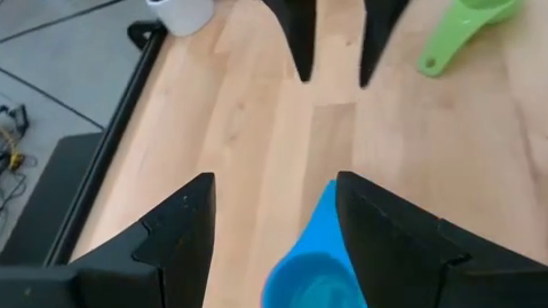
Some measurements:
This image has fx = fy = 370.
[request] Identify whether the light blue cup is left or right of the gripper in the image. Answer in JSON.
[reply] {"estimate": "right"}
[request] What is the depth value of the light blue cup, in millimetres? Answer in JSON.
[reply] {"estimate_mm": 281}
